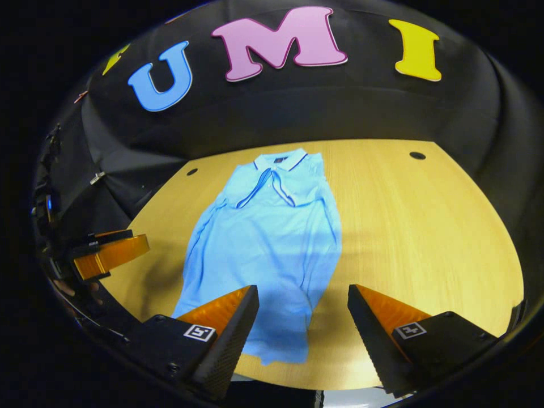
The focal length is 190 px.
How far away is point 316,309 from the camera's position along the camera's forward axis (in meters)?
0.209

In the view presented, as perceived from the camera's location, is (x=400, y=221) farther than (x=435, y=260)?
Yes

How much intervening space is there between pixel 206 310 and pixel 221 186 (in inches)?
19.75

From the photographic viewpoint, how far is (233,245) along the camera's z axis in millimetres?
345

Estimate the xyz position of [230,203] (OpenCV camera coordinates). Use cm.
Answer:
(-10.6, -0.1, 45.3)

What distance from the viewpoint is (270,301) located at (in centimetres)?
23.4

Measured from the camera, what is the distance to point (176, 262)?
1.166 feet

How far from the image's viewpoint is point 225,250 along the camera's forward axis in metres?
0.341

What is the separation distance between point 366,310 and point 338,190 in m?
0.343

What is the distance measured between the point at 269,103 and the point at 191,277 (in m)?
0.586

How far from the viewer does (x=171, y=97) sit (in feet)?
1.557

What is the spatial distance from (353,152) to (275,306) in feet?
1.774

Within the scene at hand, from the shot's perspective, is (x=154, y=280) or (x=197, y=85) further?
(x=197, y=85)

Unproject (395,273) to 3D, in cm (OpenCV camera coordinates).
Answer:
(18.0, 11.9, 20.8)

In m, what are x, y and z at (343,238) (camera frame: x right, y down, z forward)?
(0.122, 0.069, 0.292)

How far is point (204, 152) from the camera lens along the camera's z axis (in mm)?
775

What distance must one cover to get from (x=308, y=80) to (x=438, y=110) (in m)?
0.463

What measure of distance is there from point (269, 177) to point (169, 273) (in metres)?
0.381

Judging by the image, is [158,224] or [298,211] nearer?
[298,211]

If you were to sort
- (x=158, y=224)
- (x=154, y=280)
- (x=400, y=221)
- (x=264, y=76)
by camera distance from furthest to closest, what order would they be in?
(x=158, y=224) → (x=264, y=76) → (x=154, y=280) → (x=400, y=221)

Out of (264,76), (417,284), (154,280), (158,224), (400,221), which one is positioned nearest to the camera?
(417,284)

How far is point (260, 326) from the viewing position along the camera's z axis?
20.5 centimetres

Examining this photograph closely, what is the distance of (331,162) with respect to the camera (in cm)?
50.7
